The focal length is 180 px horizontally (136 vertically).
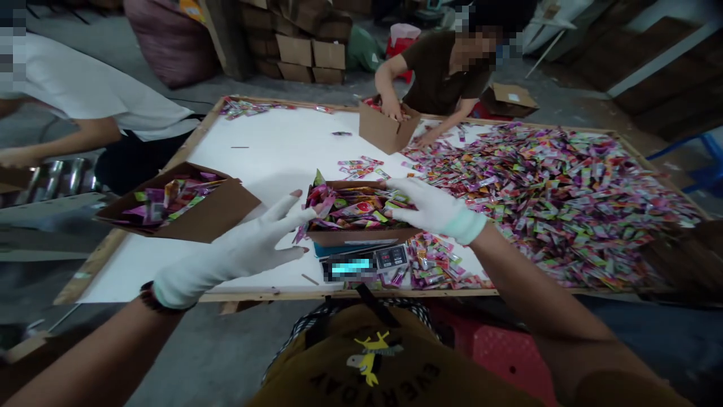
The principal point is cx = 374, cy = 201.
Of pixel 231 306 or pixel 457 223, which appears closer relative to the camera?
pixel 457 223

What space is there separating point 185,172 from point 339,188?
462mm

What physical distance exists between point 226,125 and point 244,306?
103.1 centimetres

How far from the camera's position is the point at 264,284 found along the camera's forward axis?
0.576 meters

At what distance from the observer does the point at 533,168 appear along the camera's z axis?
720mm

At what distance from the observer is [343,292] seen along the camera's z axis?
550 mm

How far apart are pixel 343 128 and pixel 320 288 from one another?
938mm

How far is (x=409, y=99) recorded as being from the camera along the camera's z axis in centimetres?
105.4

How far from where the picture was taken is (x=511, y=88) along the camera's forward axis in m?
1.318

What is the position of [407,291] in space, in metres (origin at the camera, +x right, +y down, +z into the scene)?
(0.102, 0.370, 0.560)

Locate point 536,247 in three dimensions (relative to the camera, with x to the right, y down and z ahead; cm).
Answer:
(66.5, 24.8, 73.6)

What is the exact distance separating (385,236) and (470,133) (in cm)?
106.7

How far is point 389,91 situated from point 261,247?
0.876m

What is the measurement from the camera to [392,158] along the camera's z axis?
894 millimetres

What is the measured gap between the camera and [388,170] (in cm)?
85.0

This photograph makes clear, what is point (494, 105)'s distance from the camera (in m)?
1.347

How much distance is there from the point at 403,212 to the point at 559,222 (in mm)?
841

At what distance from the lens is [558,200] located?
75.6 centimetres

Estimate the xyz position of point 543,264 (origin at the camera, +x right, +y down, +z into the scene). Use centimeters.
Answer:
(64.8, 32.0, 68.8)
